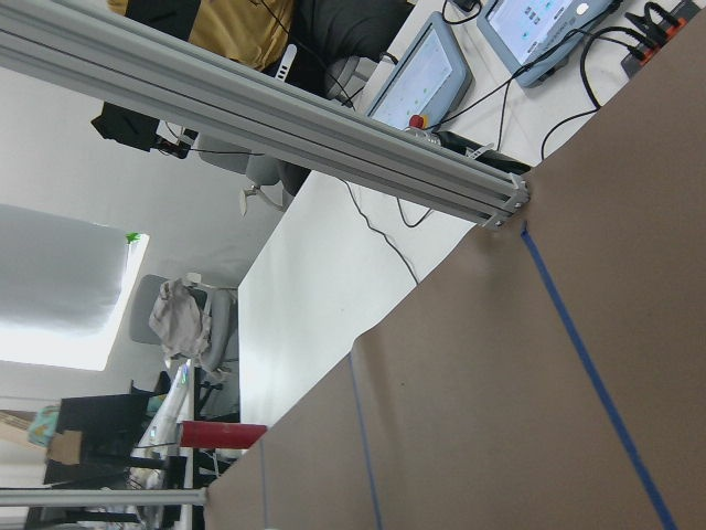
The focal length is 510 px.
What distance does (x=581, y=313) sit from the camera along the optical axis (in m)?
0.501

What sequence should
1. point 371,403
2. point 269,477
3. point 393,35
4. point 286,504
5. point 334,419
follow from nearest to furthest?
point 371,403
point 334,419
point 286,504
point 269,477
point 393,35

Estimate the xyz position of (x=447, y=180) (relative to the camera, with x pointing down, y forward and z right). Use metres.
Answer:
(-0.088, 0.539, 0.098)

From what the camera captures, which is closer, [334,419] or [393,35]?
[334,419]

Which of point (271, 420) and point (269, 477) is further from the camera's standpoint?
point (271, 420)

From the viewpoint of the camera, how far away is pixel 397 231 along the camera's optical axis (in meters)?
1.008

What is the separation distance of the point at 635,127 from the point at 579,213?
0.313ft

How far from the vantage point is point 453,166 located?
0.526m

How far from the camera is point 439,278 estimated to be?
0.699m

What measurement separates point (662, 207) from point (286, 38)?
1242 millimetres

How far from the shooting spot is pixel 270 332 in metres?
1.477

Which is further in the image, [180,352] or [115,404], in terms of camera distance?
[180,352]

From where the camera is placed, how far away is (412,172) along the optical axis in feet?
1.713

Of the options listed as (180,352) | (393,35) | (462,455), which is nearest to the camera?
(462,455)

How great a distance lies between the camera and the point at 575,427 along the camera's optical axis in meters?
0.484

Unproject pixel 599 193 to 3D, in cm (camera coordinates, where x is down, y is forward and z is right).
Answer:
(-7.0, 51.0, 24.5)

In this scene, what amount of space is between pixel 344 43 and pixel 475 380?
104.4cm

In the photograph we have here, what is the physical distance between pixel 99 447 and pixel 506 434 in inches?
78.64

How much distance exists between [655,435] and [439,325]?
0.984 ft

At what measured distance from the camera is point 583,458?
47.1cm

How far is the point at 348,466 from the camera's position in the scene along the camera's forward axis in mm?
806

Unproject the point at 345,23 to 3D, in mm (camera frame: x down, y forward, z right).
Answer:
(-610, 1298, -22)

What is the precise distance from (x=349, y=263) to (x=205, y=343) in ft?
7.303
